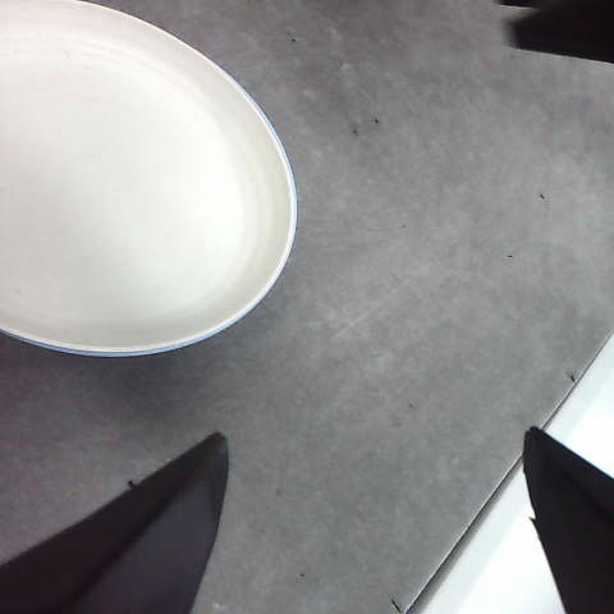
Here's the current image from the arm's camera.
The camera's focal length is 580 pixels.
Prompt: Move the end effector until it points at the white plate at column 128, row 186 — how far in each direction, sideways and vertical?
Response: left by 13.7 cm / up by 2.2 cm

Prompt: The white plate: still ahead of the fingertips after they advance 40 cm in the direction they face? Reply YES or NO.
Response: NO

